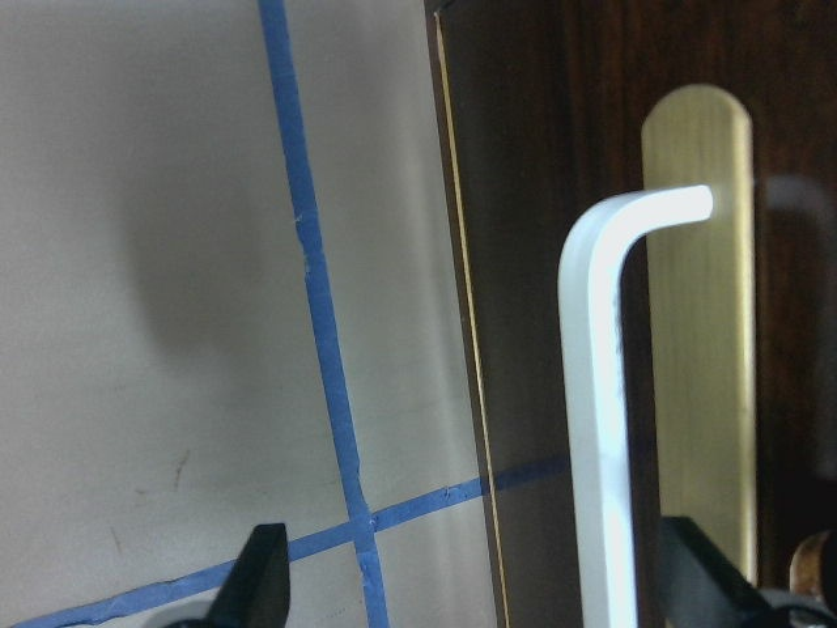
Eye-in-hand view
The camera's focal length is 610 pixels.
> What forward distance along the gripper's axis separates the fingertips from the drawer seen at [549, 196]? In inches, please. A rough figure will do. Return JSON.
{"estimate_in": 2}
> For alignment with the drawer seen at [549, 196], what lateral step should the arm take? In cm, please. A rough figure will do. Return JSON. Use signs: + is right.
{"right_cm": 3}
